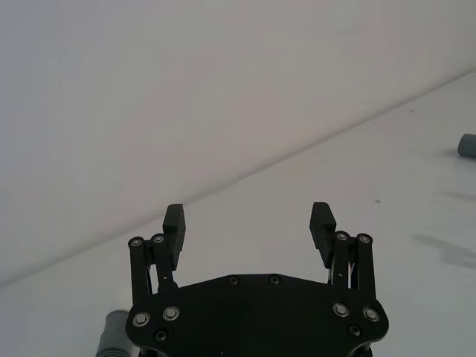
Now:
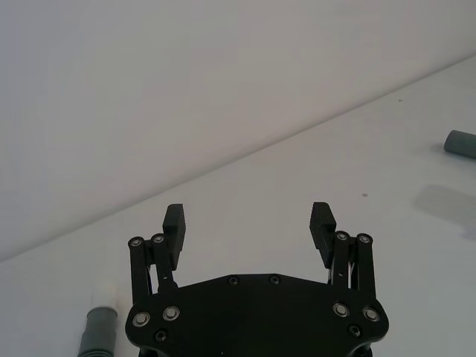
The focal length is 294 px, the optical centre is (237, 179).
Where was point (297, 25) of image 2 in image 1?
[301, 45]
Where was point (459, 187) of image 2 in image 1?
[474, 189]
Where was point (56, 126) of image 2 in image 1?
[82, 144]
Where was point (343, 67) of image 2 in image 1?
[350, 82]
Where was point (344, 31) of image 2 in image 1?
[349, 48]
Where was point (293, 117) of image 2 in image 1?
[304, 131]
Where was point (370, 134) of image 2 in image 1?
[381, 144]
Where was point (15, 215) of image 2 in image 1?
[45, 227]
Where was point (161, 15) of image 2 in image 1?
[174, 42]
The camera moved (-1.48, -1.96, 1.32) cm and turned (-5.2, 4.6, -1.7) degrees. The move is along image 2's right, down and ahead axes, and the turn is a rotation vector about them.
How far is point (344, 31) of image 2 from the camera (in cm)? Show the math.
Same point in image 1: (349, 48)
Lens distortion: small
With the camera's turn undone = (349, 48) rotated by (5.2, -4.6, 1.7) degrees = (331, 22)
Shift in x = 331 - 344 = -13 px
Pixels from centre = 331 - 237 = 94 px
Depth = (focal length × move right - pixels from centre × move ahead) / shift = (294 × (-1.48) - 94 × 1.32) / (-13) = (-435.12 - 124.08) / (-13) = -559.2 / (-13) = 43.0 cm
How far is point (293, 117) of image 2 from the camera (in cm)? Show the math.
Same point in image 1: (304, 131)
Lens distortion: small
With the camera's turn undone = (304, 131) rotated by (5.2, -4.6, 1.7) degrees = (282, 106)
Shift in x = 282 - 293 = -11 px
Pixels from centre = 282 - 237 = 45 px
Depth = (focal length × move right - pixels from centre × move ahead) / shift = (294 × (-1.48) - 45 × 1.32) / (-11) = (-435.12 - 59.4) / (-11) = -494.52 / (-11) = 45.0 cm
